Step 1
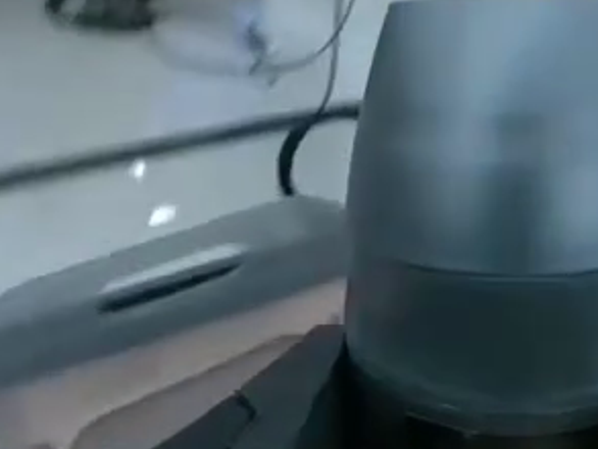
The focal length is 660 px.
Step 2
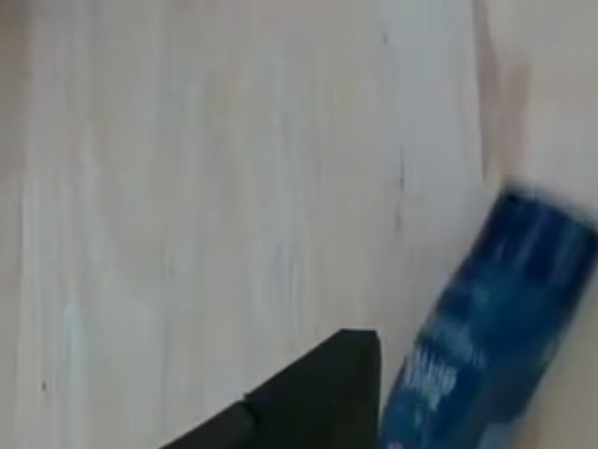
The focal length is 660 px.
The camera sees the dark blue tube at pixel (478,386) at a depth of 5.5 in.
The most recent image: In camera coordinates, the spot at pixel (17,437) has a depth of 8.4 in.
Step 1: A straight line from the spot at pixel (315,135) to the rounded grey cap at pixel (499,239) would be 71.5 in long.
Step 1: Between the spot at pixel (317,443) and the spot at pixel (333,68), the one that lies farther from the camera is the spot at pixel (333,68).
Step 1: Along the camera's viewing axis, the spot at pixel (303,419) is 2.8 in out.
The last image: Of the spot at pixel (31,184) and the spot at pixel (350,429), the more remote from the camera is the spot at pixel (31,184).
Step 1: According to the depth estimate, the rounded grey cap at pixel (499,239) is 2.9 in from the camera.
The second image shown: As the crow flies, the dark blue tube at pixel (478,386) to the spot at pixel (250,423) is 3.2 in.
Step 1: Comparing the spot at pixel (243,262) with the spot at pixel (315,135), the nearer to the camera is the spot at pixel (243,262).
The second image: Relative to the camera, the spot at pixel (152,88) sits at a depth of 8.4 in.
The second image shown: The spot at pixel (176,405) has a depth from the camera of 7.8 in.
